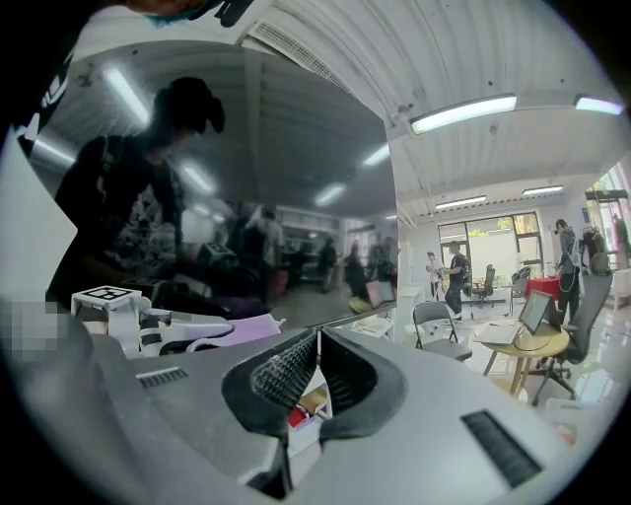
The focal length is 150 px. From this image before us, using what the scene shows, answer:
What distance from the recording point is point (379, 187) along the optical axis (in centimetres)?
38.3

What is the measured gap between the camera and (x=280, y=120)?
231mm

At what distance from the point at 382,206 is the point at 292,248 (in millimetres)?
289

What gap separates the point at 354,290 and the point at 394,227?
0.244 metres

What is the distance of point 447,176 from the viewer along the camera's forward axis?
2.277 metres

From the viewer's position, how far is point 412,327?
1591 mm

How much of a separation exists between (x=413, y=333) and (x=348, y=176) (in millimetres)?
1929

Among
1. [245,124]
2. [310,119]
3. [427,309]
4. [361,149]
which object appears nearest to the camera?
[245,124]

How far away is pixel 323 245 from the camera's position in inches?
10.84

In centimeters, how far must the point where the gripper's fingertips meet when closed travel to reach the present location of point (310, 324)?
16.3

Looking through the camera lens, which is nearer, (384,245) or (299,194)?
(299,194)

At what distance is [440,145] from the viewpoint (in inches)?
63.33

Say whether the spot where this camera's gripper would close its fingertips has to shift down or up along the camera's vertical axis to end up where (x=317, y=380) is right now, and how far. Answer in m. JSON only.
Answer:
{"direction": "down", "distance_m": 0.576}

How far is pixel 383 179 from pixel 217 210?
43.1 centimetres

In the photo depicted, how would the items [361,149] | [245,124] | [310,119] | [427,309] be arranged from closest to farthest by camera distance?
[245,124] → [310,119] → [361,149] → [427,309]

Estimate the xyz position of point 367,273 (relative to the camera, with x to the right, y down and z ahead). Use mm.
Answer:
(115, 43, 338)

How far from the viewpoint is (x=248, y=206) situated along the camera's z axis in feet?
0.676

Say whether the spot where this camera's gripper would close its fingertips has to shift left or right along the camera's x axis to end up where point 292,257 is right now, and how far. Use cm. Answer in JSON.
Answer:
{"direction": "left", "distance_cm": 3.5}

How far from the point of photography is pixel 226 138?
0.597 feet

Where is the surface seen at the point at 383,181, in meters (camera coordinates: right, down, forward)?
(0.192, -0.216, 0.396)

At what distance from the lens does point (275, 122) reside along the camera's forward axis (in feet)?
0.742

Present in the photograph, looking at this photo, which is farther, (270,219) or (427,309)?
(427,309)

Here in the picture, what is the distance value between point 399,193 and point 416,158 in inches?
50.63

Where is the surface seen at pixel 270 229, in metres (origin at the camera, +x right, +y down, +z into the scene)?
(-0.073, -0.040, 0.223)

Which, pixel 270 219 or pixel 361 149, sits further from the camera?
pixel 361 149

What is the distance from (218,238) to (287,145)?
20.6 centimetres

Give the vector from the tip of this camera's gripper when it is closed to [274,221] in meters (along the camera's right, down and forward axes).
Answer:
(-0.061, -0.106, 0.121)
